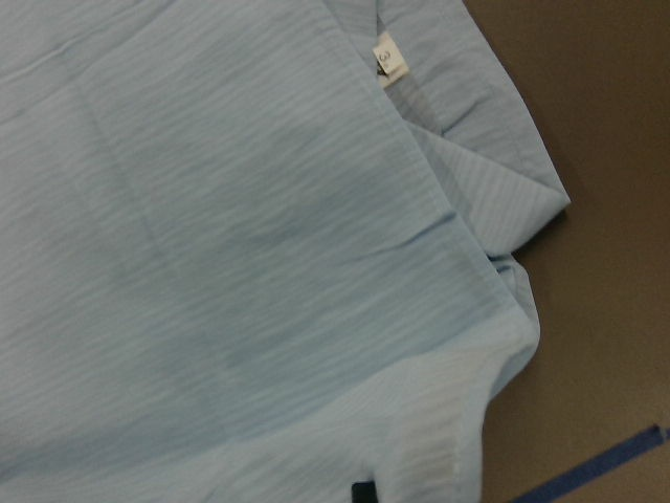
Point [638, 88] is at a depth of 24.3 cm.
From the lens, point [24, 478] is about 28.7 cm away.
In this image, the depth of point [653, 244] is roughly 24.2 cm.
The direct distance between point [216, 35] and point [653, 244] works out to 25.7 cm.
